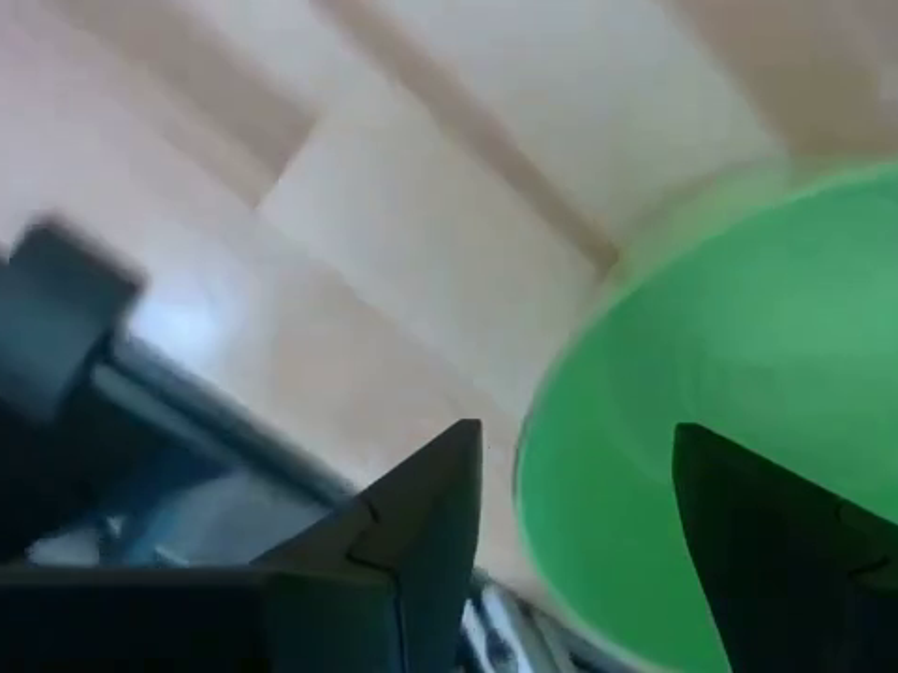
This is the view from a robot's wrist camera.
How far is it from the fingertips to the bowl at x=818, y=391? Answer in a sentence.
It's 6.6cm.
